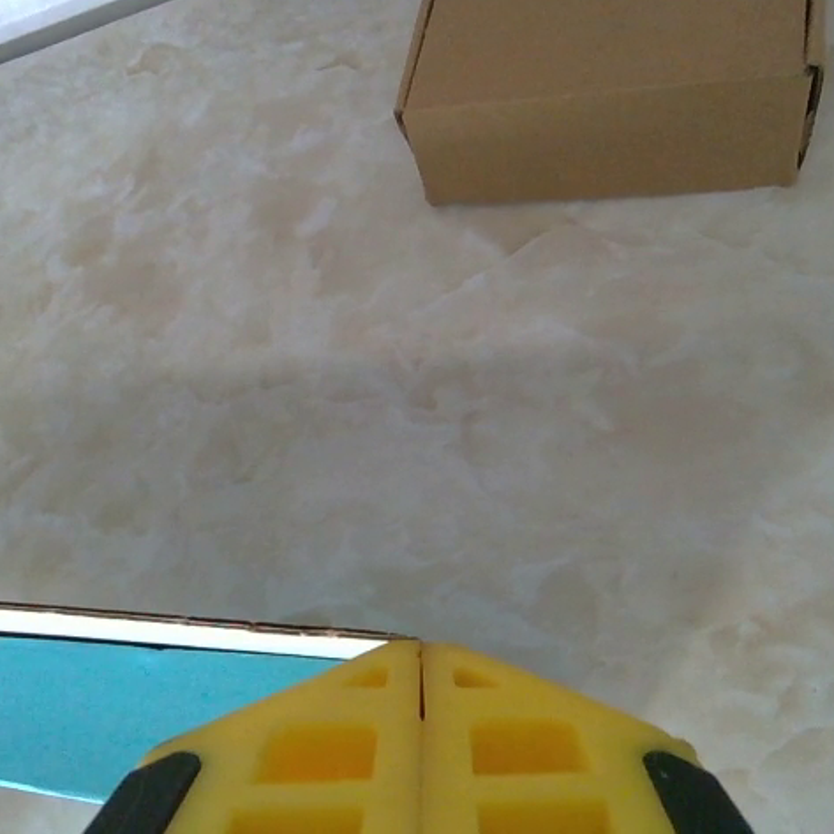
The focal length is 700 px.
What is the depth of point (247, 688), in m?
0.11
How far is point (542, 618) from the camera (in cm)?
23.5
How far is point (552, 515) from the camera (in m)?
0.25
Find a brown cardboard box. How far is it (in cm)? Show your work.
Pixel: (543, 92)
Edges: (401, 96), (819, 96)
Apparent size = 819 − 401 = 418 px
Real size ≈ 15.1 cm
Depth = focal length × real size / apparent size = 700 × 15.1 / 418 = 25.3 cm
